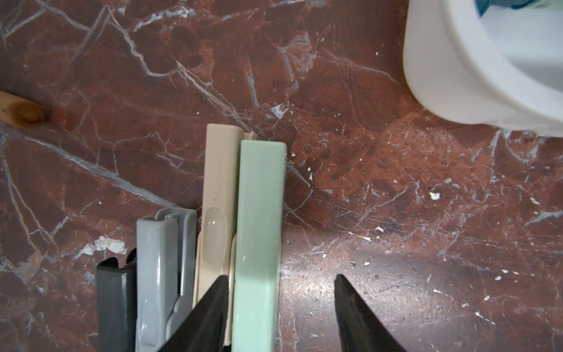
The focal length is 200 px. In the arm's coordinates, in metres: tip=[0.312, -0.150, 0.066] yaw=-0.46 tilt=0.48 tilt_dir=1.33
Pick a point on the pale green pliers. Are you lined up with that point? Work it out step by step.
Pale green pliers: at (257, 244)
Where the gripper would land: (288, 244)
Error right in the picture ≈ -0.017 m
Error up in the picture ≈ 0.011 m
Picture right, in the arm's axes = (cos(yaw), sin(yaw)) = (cos(-0.46), sin(-0.46)) = (0.896, -0.444)
Picture up, in the arm's axes = (-sin(yaw), cos(yaw)) = (0.444, 0.896)
Move = error right · picture right + error up · picture up = -0.017 · (0.896, -0.444) + 0.011 · (0.444, 0.896) = (-0.010, 0.017) m
New position = tip + move = (0.312, -0.150) + (-0.010, 0.017) = (0.302, -0.133) m
Distance to move = √((-0.010)² + 0.017²) = 0.01972 m
Lined up (within 0.02 m)? 0.01972 < 0.02, so yes
